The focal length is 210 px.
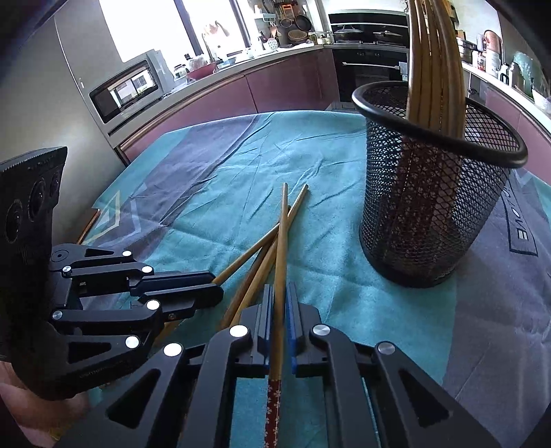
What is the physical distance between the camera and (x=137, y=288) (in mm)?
110

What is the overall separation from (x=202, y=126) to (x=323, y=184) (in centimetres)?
29.8

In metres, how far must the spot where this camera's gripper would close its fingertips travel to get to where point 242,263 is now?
0.037

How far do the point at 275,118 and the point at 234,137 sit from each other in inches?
2.65

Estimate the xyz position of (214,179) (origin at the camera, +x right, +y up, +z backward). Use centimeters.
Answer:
(-7.3, 6.8, -22.9)

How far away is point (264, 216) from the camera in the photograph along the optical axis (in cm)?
17.5

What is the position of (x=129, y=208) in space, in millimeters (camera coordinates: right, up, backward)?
(-223, 45, -259)

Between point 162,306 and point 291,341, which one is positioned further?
point 162,306

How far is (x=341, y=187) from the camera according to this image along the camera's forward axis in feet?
0.572

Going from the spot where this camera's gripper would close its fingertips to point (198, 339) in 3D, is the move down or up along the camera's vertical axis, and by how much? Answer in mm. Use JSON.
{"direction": "down", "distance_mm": 31}

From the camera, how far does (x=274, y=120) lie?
10.77 inches

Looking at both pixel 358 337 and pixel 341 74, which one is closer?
pixel 358 337

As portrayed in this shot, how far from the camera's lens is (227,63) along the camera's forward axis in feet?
3.858

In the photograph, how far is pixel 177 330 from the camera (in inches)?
5.10

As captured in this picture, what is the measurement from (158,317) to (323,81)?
2.427 metres

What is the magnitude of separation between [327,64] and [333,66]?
66 mm

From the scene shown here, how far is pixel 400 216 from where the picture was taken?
0.087 metres

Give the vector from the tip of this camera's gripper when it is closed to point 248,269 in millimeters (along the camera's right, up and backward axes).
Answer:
(-21, 15, -19)

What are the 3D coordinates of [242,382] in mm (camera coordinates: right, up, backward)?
(-20, -83, -101)

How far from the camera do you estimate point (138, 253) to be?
0.188m

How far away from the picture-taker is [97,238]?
23.9 cm

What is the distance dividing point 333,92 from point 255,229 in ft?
7.723

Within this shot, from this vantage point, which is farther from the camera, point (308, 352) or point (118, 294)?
point (118, 294)

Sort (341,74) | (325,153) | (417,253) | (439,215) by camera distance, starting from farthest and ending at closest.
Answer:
(341,74), (325,153), (417,253), (439,215)

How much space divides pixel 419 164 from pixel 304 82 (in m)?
1.844

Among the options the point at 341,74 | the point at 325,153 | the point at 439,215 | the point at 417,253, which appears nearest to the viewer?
the point at 439,215

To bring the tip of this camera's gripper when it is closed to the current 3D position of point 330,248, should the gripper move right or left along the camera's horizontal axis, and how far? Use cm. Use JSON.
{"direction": "right", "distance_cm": 3.5}
